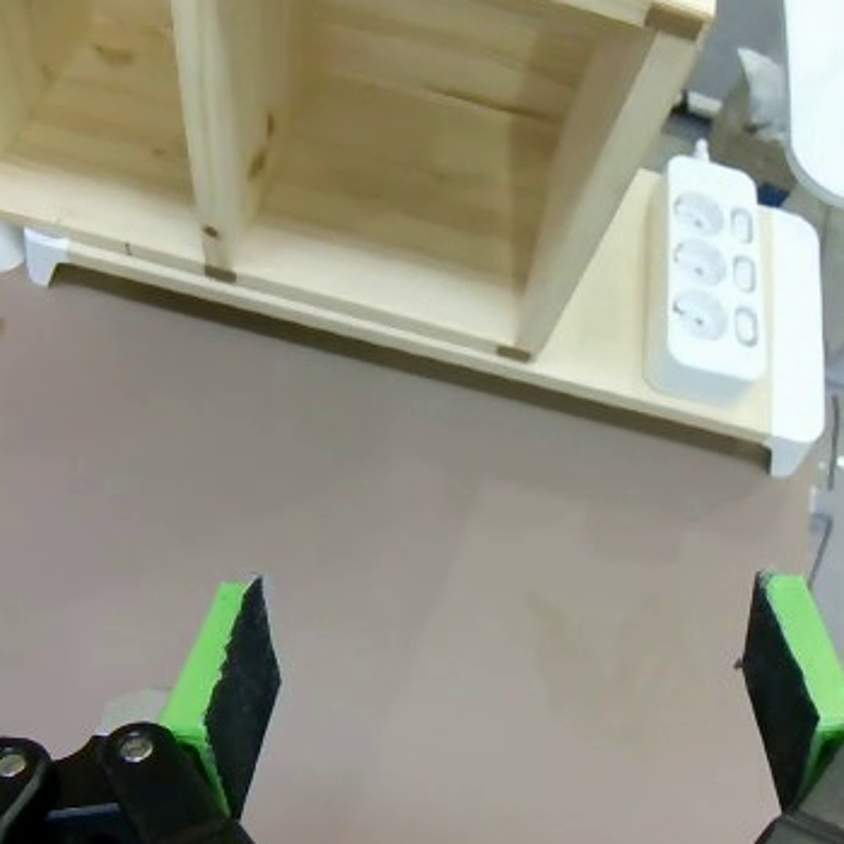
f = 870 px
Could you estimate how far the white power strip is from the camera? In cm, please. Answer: 58.7 centimeters
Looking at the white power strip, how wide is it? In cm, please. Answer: 7.7 centimeters
